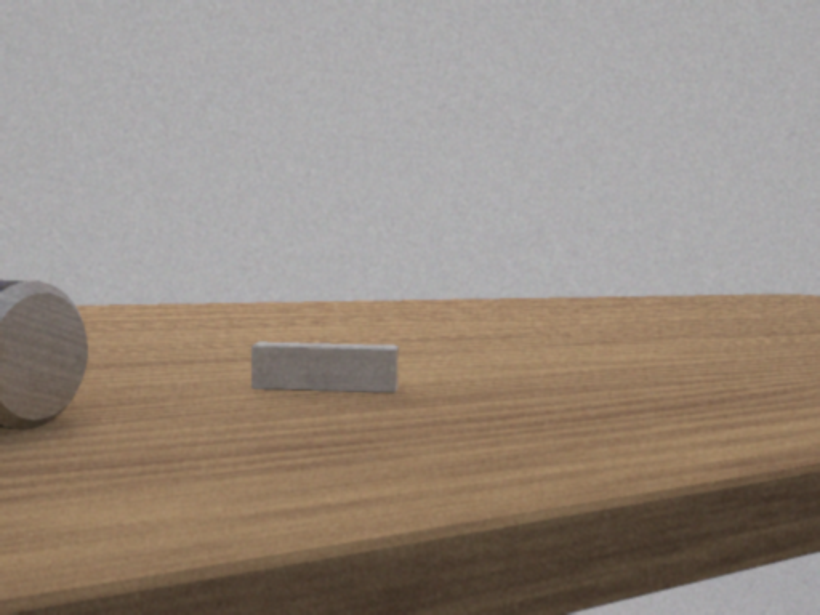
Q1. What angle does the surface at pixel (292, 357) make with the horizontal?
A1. 90 deg

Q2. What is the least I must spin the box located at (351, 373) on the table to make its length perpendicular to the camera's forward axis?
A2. 4 deg

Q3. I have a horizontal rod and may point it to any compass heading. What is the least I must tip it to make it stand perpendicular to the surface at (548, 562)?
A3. 0 deg

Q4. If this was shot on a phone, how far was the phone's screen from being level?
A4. 86 deg

